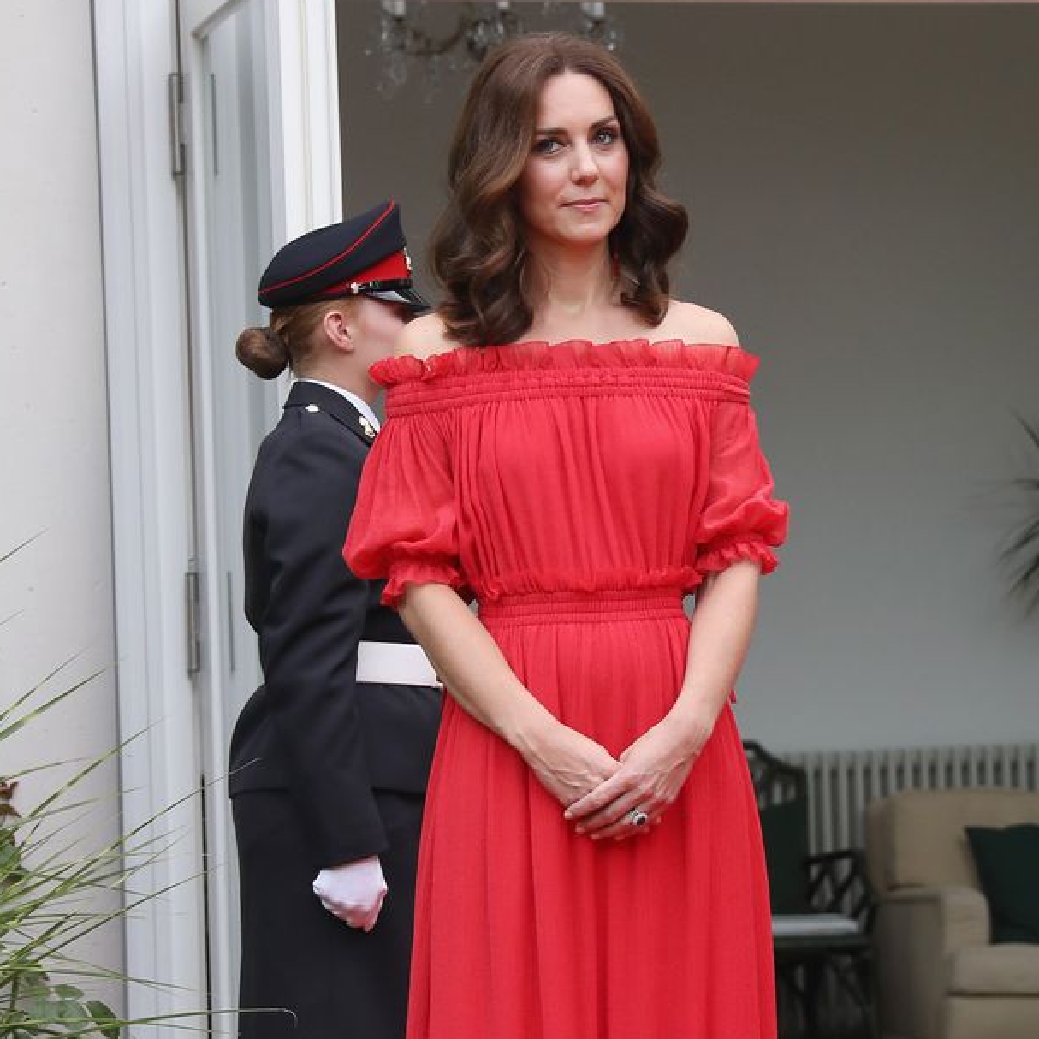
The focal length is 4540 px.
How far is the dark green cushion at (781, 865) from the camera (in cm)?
1419.0
